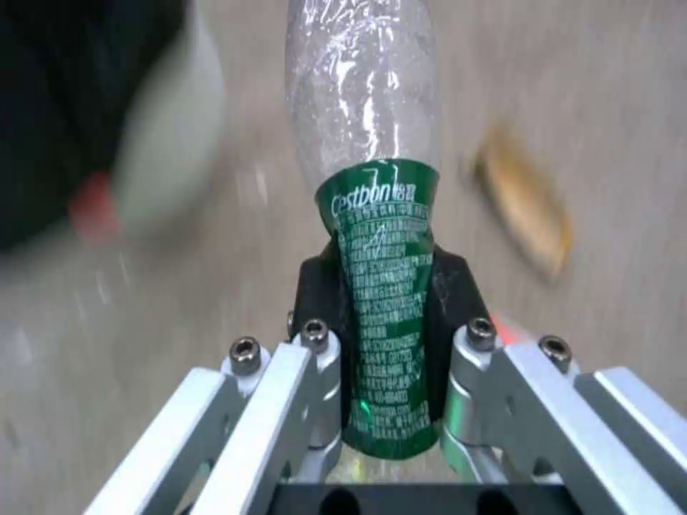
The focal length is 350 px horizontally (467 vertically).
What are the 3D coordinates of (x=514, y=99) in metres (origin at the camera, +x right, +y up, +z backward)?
(0.306, 0.215, -0.627)

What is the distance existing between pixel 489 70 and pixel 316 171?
65.7 centimetres

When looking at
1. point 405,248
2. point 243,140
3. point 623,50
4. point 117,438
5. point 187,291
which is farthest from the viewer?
point 623,50

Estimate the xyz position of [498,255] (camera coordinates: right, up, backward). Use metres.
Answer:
(0.218, 0.003, -0.493)

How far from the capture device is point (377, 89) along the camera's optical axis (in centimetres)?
11.4

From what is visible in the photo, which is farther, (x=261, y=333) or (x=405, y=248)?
(x=261, y=333)

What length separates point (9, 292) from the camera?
0.46 meters

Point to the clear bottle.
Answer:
(379, 235)

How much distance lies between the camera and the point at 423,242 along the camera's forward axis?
110 millimetres

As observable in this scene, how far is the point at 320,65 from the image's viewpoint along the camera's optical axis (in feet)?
0.39

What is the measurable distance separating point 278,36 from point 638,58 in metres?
0.71

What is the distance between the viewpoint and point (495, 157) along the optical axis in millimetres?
500

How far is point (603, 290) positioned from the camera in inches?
18.69

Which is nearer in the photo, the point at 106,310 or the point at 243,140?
the point at 106,310

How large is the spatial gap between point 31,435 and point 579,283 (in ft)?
2.27

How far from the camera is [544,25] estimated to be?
0.72 metres

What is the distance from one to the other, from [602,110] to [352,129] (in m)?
0.70

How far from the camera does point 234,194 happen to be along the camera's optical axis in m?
0.53
